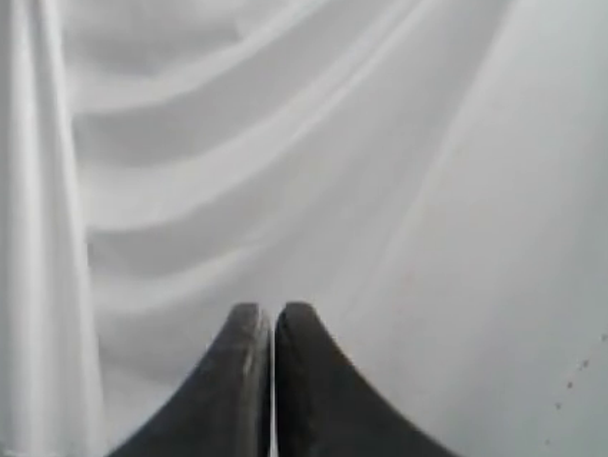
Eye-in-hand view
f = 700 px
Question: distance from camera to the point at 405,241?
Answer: 68.4 cm

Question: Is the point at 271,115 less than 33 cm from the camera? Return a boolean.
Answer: false

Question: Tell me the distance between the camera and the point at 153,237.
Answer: 84.6 cm

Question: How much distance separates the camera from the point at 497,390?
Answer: 66.6 cm

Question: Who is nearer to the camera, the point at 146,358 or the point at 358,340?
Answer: the point at 358,340

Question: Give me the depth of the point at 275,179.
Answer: 74.8 cm

